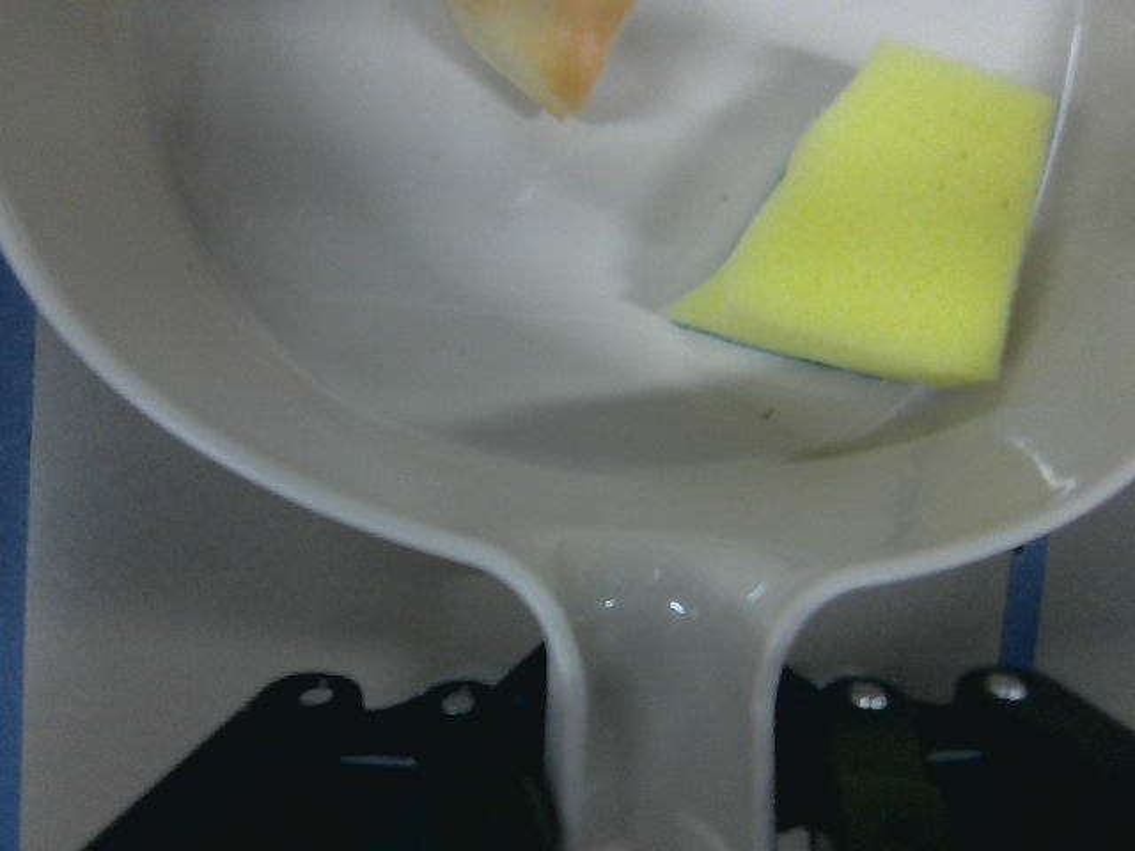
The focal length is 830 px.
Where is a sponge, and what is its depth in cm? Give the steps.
Pixel: (876, 265)
Edge pixels: (828, 364), (903, 45)
Span in pixels = √((903 − 828)² + (364 − 45)²) = 328 px
Physical span ≈ 6.7 cm
Depth = focal length × physical span / span in pixels = 830 × 6.7 / 328 = 17.0 cm
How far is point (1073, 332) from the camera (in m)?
0.18
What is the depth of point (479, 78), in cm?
18.2
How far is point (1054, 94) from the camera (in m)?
0.20
